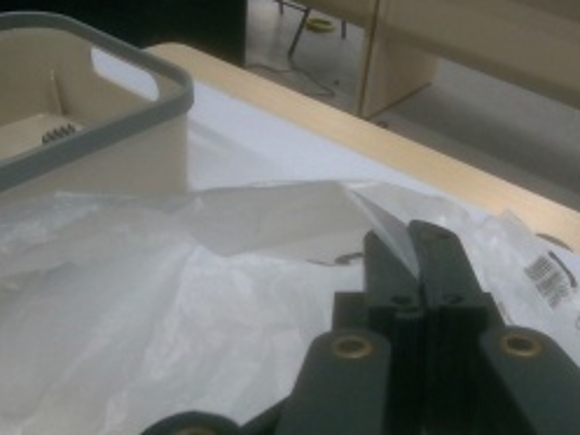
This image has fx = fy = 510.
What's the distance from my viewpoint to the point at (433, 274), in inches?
Its depth is about 3.4in.
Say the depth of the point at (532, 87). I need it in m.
About 1.513m from the camera.
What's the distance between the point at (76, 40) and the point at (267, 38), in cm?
Straight line: 220.0cm.
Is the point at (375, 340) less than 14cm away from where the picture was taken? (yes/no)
Yes.
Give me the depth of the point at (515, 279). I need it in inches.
I'd estimate 13.0in.
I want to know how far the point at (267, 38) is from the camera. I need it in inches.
99.6in.
